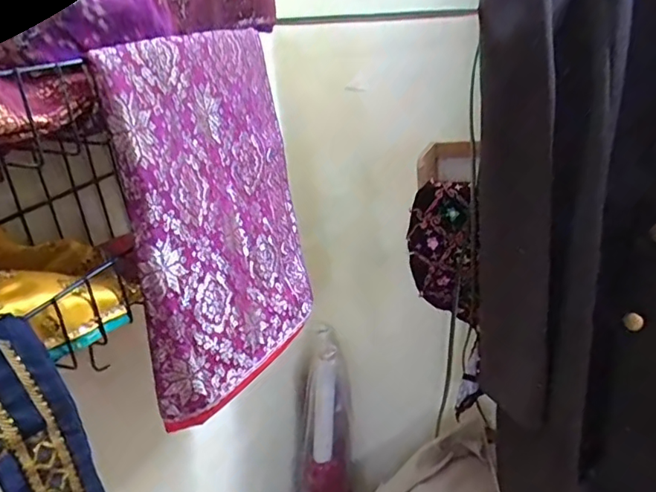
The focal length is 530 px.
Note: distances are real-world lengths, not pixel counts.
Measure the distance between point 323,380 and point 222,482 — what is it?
0.738ft

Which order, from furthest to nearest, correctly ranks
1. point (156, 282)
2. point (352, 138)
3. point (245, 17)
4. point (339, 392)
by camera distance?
point (339, 392) > point (352, 138) > point (245, 17) > point (156, 282)

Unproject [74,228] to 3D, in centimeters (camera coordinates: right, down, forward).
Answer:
(-22.3, -1.5, 46.5)

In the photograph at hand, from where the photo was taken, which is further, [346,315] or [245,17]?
[346,315]

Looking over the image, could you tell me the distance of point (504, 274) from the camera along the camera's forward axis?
0.648 m

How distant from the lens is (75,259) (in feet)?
1.340

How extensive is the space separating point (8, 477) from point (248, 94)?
0.335 m

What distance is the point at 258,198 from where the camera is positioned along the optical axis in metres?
0.494

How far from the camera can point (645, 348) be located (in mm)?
648

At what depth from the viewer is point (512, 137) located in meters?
0.665

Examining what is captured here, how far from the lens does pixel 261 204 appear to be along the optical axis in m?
0.499

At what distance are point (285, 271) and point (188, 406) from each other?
16.9cm

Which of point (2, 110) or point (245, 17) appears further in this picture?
point (245, 17)

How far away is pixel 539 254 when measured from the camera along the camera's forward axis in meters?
0.606

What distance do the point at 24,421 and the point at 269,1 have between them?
409mm

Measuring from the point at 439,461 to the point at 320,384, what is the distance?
0.222m

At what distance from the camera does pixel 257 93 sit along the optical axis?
0.483 m

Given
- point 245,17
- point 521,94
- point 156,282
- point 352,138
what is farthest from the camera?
point 352,138

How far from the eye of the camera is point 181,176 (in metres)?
0.392

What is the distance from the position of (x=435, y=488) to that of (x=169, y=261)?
592mm

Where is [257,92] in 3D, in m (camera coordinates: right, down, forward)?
(-0.065, -0.141, 0.485)

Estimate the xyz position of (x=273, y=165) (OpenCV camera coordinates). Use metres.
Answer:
(-0.053, -0.078, 0.511)
